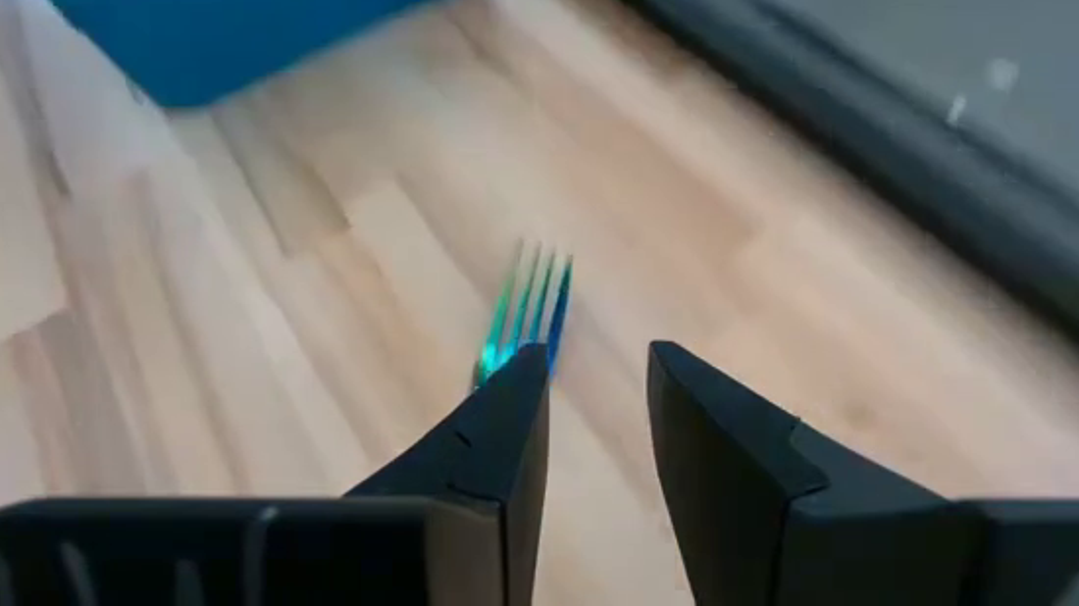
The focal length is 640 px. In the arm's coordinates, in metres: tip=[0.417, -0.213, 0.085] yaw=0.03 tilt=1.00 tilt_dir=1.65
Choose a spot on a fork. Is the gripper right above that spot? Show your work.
Fork: pixel (538, 265)
Going straight down, the gripper lands at: (602, 502)
Gap right in the image: about -0.018 m
Gap up in the image: about 0.079 m
Image right, in the arm's axes = (cos(yaw), sin(yaw)) = (cos(0.03), sin(0.03)) = (1.000, 0.030)
Image up, in the arm's axes = (-sin(yaw), cos(yaw)) = (-0.030, 1.000)
Move = gap right * image right + gap up * image up = -0.018 * (1.000, 0.030) + 0.079 * (-0.030, 1.000) = (-0.020, 0.078) m
Target = tip + move = (0.417, -0.213) + (-0.020, 0.078) = (0.397, -0.135) m
Length of the move = sqrt((-0.020)^2 + 0.078^2) = 0.081 m
Lined up (within 0.02 m)? 0.081 >= 0.02, so no
